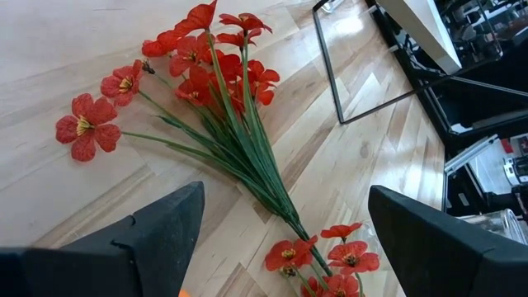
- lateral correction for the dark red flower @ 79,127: left
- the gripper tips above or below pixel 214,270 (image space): above
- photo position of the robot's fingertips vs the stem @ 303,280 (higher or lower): higher
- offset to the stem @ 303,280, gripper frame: right: 0.022 meters, down: 0.131 meters, forward: 0.084 meters
